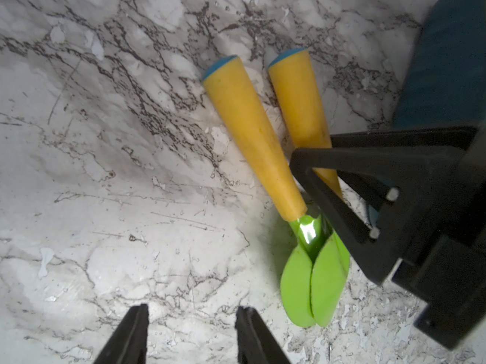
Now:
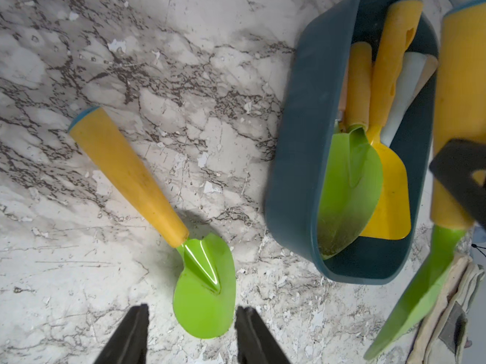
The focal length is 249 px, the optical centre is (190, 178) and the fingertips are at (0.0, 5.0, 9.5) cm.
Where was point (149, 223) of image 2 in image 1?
[261, 191]
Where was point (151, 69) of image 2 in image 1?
[278, 27]
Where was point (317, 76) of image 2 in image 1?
[462, 50]
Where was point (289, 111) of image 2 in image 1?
[412, 91]
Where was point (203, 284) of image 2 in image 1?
[311, 266]
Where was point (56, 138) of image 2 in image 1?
[184, 87]
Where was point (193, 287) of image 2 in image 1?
[302, 267]
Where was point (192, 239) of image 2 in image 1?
[308, 215]
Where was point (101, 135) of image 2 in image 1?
[238, 85]
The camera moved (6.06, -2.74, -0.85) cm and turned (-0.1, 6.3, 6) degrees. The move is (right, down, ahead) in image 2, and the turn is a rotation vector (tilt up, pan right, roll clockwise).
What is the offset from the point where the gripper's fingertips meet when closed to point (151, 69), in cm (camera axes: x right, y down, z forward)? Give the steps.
In image 1: (278, 27)
Lens distortion: small
Without the rotation = (278, 27) rotated by (0.1, -6.3, -6) degrees = (233, 24)
Parallax in x = 233 − 151 = 82 px
Pixels from centre = 233 − 190 = 43 px
Depth = (focal length × move right − pixels from centre × move ahead) / parallax = (249 × 6.06 − 43 × (-0.85)) / 82 = (1508.94 − (-36.55)) / 82 = 1545.49 / 82 = 18.8 cm
Right of the camera ≈ -3.0 cm
Down from the camera ≈ -7.7 cm
From the fingertips = (right, down, depth) − fingertips = (-3.0, -7.7, 18.8) − (0.0, 5.0, 9.5) = (-3.0, -12.7, 9.3) cm
Would closing now pinch that exact spot? no
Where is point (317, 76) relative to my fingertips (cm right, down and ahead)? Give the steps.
In image 1: (462, 50)
Lens distortion: small
Without the rotation = (462, 50) rotated by (0.1, -6.3, -6) degrees = (396, 39)
Parallax in x = 396 − 317 = 79 px
Pixels from centre = 396 − 190 = 206 px
Depth = (focal length × move right − pixels from centre × move ahead) / parallax = (249 × 6.06 − 206 × (-0.85)) / 79 = (1508.94 − (-175.1)) / 79 = 1684.04 / 79 = 21.3 cm
Right of the camera ≈ 10.8 cm
Down from the camera ≈ -8.2 cm
From the fingertips = (right, down, depth) − fingertips = (10.8, -8.2, 21.3) − (0.0, 5.0, 9.5) = (10.8, -13.2, 11.8) cm
Would closing now pinch that exact spot? no
